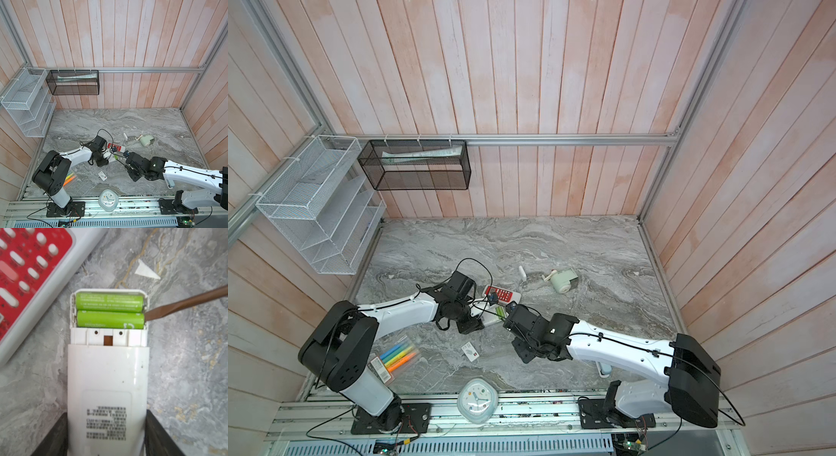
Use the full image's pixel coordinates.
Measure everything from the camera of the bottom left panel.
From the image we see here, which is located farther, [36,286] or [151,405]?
[151,405]

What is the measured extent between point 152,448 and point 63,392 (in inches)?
2.73

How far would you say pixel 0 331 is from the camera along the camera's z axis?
78 mm

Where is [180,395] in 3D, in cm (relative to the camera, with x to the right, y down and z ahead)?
(5.0, 3.7, 9.9)

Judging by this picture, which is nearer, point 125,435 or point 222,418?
point 125,435

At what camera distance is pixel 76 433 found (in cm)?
7.8

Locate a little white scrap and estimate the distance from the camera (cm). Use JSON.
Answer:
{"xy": [146, 271], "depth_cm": 9.6}

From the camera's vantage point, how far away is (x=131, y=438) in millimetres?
80

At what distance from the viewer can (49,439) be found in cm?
6.6

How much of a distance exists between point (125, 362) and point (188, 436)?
7.8 centimetres

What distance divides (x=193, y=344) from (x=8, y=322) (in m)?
0.128

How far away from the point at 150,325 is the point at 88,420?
74mm

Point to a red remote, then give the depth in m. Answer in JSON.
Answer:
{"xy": [6, 287], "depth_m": 0.077}

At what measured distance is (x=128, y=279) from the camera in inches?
3.78

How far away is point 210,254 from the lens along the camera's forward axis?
9.7cm

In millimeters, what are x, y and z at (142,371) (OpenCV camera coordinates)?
(17, 17, 80)

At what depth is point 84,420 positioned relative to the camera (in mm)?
78

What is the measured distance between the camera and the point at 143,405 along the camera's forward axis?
8.1 cm
